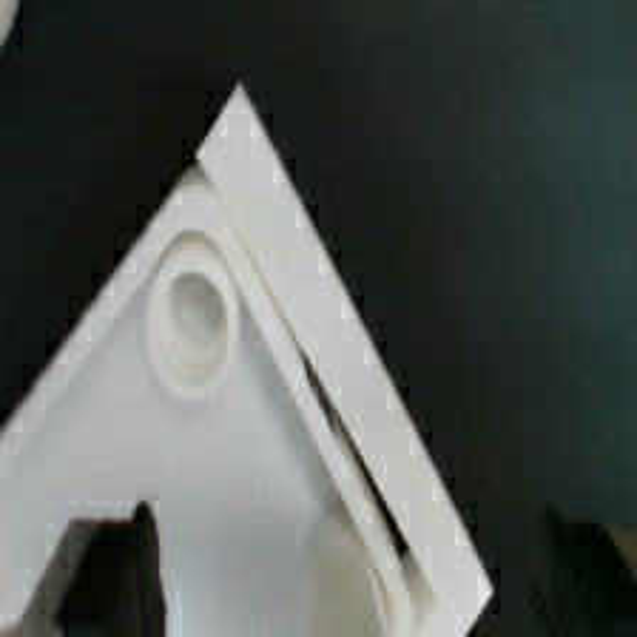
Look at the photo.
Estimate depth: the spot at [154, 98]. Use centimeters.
The spot at [154, 98] sits about 17.7 centimeters away.
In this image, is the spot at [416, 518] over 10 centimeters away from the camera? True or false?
true
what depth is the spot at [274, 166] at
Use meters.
Maybe 0.163 meters.
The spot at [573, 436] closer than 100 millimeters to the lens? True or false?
false
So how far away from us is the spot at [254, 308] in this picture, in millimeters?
That's 171 millimeters.
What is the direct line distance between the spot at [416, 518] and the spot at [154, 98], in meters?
roughly 0.148 meters
